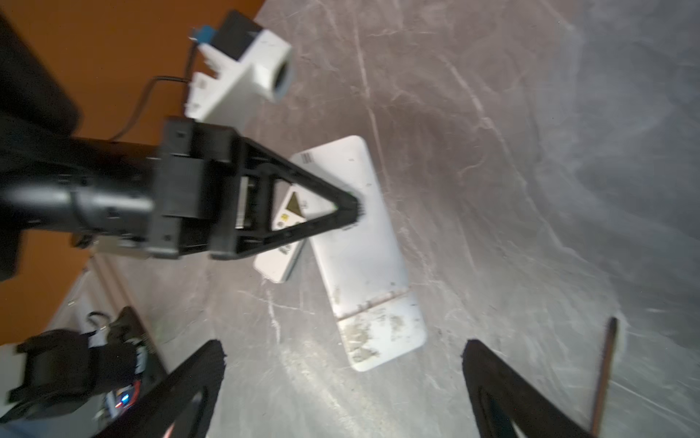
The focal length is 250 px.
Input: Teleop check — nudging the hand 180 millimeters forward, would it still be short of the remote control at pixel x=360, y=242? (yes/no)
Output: no
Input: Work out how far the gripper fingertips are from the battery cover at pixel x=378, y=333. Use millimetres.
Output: 73 millimeters
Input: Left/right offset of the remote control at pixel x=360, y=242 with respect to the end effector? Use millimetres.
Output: 14 millimeters right
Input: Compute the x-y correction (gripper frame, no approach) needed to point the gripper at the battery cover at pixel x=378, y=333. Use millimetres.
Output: 25 millimeters right, 49 millimeters down
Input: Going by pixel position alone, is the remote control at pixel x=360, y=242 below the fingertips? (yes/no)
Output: no
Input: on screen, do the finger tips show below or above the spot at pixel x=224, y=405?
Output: above
